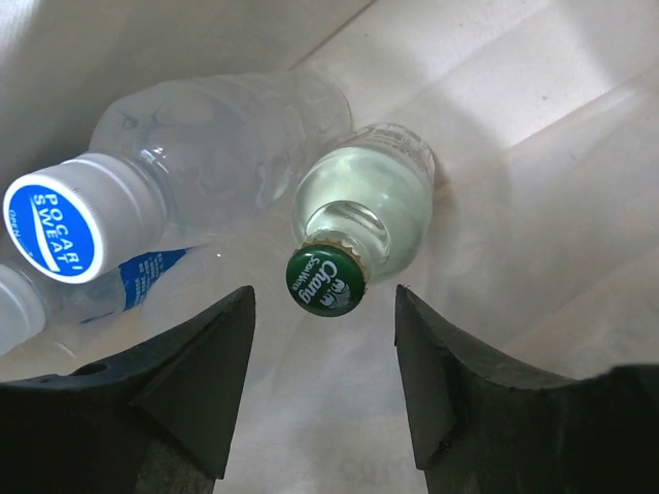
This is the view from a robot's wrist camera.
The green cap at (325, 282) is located 1.8 cm from the end effector's fingertips.
